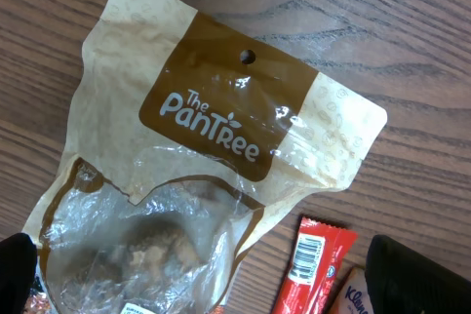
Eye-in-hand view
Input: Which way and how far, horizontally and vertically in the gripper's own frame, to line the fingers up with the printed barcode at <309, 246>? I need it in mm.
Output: right: 68 and down: 68
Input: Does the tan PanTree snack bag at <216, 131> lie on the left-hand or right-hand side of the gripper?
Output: right
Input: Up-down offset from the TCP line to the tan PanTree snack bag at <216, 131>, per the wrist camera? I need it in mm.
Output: up: 8
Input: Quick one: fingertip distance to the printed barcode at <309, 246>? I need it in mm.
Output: 120
